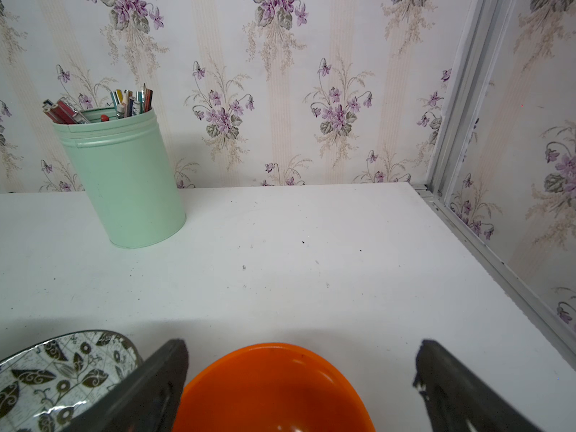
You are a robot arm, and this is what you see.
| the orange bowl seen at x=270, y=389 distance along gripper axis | 3 cm. |
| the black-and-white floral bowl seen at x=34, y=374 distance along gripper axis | 3 cm. |
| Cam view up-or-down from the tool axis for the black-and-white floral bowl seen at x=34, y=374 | Down. |
